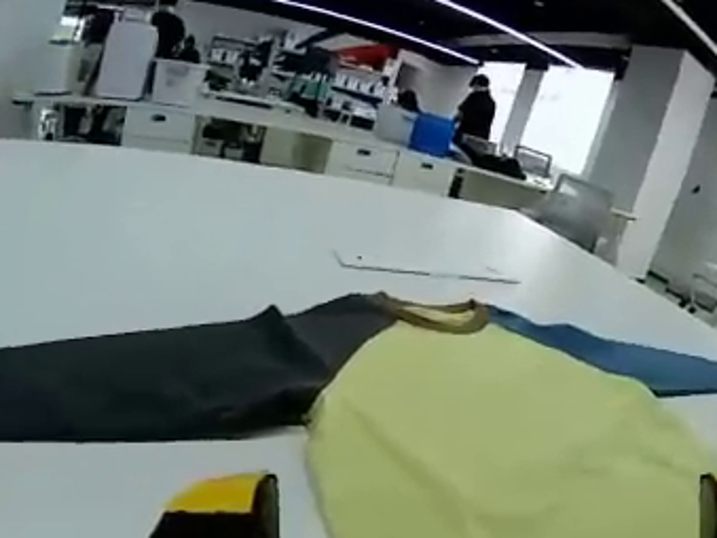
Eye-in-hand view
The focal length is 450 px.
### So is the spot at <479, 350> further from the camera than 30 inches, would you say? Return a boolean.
False

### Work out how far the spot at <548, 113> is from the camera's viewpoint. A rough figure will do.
Seen from the camera, the spot at <548, 113> lies at a depth of 546 centimeters.

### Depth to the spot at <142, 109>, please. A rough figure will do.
The estimated depth of the spot at <142, 109> from the camera is 194 centimeters.

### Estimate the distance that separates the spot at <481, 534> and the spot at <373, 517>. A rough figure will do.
As the crow flies, the spot at <481, 534> to the spot at <373, 517> is 6 centimeters.

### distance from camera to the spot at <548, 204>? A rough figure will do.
Relative to the camera, the spot at <548, 204> sits at a depth of 290 centimeters.

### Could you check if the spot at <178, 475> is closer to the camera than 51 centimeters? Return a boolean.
True

